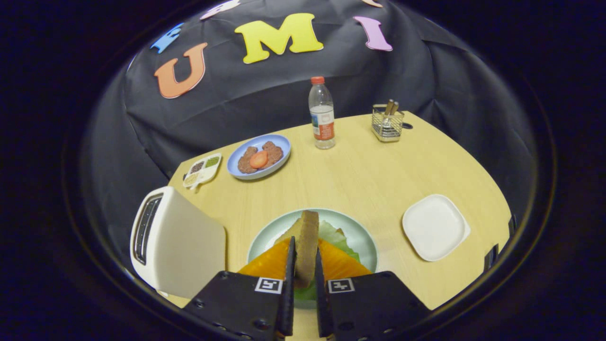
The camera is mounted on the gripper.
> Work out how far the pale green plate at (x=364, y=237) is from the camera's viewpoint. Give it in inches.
8.5
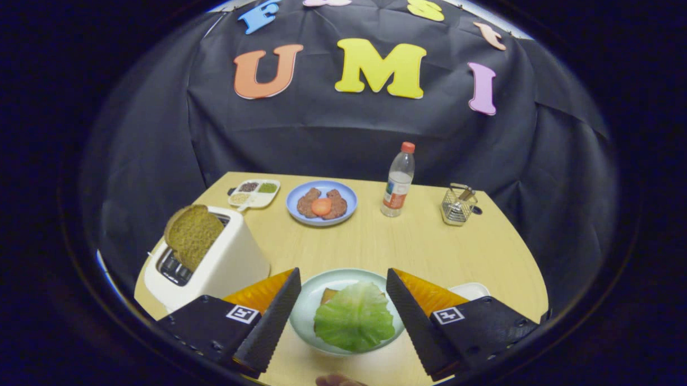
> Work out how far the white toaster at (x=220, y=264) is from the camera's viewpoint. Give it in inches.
6.6
